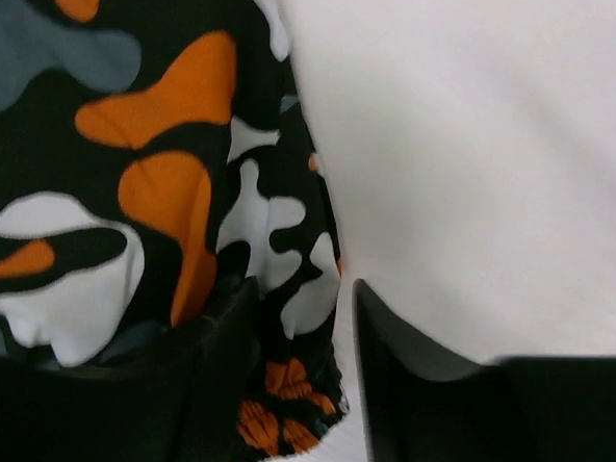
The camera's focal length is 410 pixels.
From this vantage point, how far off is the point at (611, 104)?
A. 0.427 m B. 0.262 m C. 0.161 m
C
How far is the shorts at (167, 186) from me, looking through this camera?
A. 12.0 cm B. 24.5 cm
A
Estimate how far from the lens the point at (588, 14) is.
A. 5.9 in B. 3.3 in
A
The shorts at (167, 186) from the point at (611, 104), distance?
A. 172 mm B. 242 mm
A
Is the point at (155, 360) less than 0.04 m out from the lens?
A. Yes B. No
B
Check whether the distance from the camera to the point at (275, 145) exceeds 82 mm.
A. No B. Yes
B
